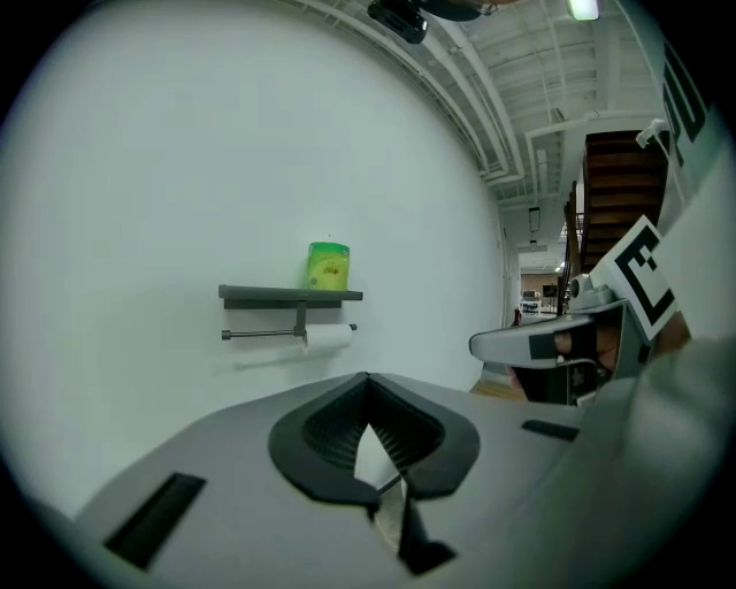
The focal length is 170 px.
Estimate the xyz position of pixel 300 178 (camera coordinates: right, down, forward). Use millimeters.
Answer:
(-168, -286, 376)

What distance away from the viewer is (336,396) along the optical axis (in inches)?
3.06

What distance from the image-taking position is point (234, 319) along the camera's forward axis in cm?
30.7

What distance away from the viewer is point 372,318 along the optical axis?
0.538m

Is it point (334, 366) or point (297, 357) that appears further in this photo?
point (334, 366)

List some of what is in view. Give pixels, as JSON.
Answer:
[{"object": "dark wooden staircase", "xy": [622, 171]}]

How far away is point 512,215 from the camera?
2.377 m

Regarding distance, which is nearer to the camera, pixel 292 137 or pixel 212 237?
pixel 212 237

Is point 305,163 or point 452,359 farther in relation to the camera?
point 452,359

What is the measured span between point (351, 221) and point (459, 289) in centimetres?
78.1

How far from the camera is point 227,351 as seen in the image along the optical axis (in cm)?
29.5

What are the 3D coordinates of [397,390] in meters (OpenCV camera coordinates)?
(0.015, 0.051, 0.082)

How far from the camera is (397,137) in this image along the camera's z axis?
612 mm

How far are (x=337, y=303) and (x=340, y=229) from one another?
20.2 cm

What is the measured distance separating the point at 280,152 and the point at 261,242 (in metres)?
0.238

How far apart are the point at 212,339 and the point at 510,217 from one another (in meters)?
3.816

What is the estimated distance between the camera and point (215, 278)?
281 millimetres

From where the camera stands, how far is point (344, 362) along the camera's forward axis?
478 mm
